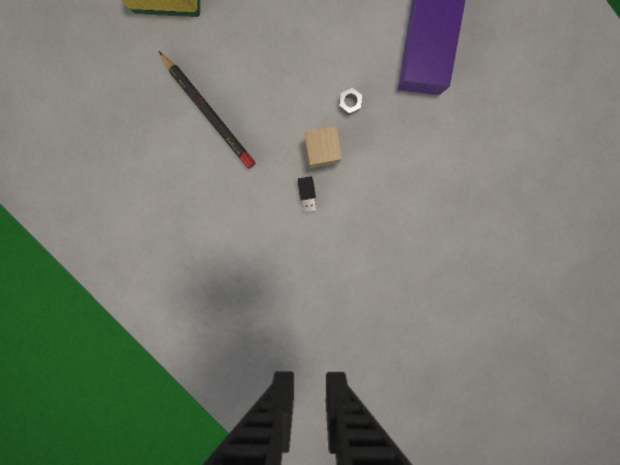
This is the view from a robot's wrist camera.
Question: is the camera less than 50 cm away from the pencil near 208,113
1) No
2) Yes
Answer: 2

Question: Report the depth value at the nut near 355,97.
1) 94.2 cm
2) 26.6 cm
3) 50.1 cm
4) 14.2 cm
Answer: 2

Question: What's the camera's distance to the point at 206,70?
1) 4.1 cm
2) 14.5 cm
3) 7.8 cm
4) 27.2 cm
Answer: 4

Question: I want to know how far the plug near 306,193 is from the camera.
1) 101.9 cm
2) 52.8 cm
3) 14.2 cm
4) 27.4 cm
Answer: 4

